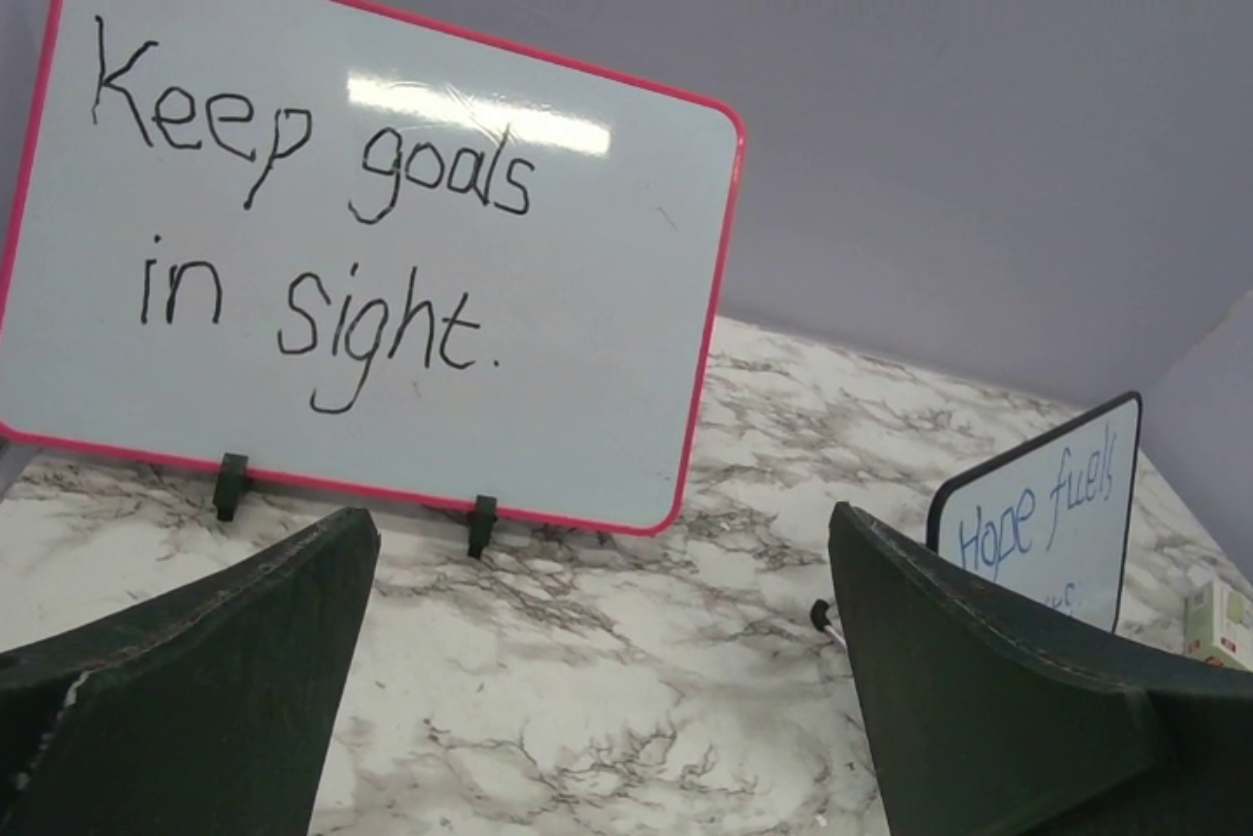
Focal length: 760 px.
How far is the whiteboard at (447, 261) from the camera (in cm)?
44.6
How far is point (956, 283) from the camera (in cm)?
85.6
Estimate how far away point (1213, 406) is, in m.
0.92
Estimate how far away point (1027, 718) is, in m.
0.07
